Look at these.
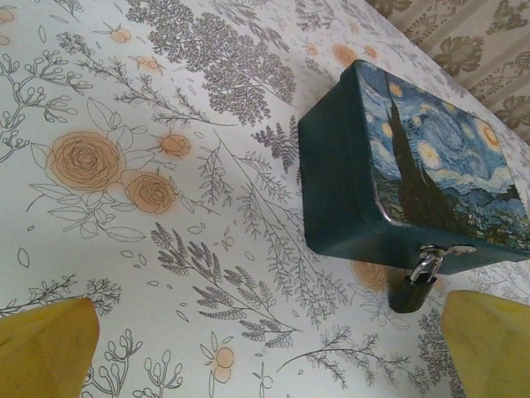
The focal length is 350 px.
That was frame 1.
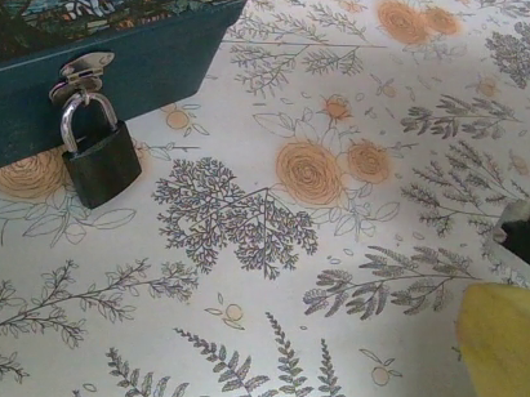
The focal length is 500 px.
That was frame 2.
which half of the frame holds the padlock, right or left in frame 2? left
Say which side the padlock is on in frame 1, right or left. right
